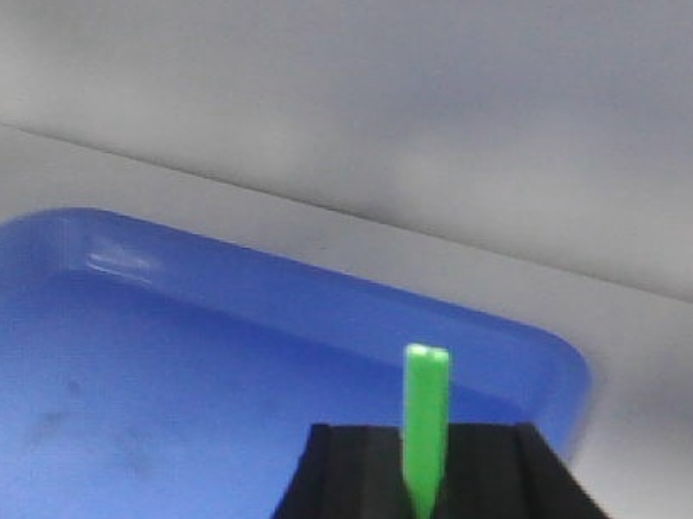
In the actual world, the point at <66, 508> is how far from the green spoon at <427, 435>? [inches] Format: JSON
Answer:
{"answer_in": 10.1}
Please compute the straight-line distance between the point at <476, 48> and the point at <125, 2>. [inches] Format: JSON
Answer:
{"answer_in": 10.7}
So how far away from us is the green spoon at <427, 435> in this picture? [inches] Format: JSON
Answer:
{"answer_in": 3.9}
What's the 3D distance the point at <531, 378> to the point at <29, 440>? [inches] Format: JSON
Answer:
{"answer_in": 8.4}
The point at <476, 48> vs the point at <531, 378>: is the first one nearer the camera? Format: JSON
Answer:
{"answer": false}
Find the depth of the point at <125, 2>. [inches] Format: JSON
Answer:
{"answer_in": 24.3}
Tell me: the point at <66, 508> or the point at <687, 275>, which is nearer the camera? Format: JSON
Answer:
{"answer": "point at <66, 508>"}
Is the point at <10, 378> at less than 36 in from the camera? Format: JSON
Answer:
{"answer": true}
